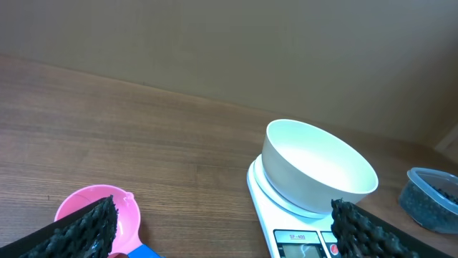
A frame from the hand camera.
Query: To get the scoop at pixel <127, 244> over to the scale at pixel <296, 228>, would it have to go right or left in the image?
Result: Right.
Query: Does a 200 mm forward stroke of the gripper carry the fingertips past the scale at pixel <296, 228>?
Result: Yes.
